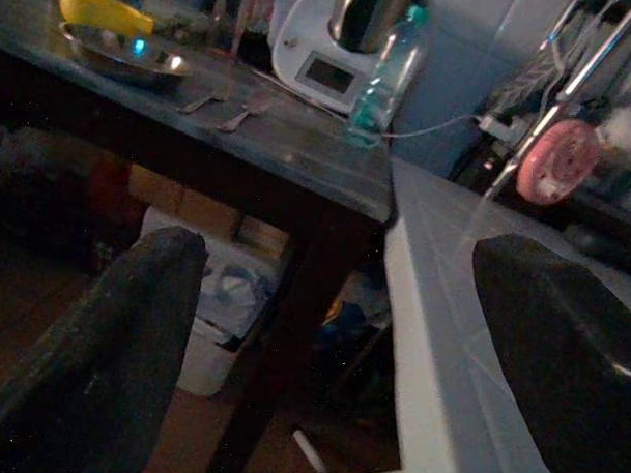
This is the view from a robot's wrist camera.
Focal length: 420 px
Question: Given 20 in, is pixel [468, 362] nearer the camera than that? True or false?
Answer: True.

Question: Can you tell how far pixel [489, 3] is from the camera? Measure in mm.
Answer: About 957 mm.

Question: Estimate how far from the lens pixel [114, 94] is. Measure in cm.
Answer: The camera is 47.4 cm from pixel [114, 94].

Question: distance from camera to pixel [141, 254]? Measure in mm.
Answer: It's 78 mm away.

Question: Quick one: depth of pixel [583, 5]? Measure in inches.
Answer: The depth is 34.0 in.

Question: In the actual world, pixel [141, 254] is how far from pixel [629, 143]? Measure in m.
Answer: approx 0.964 m

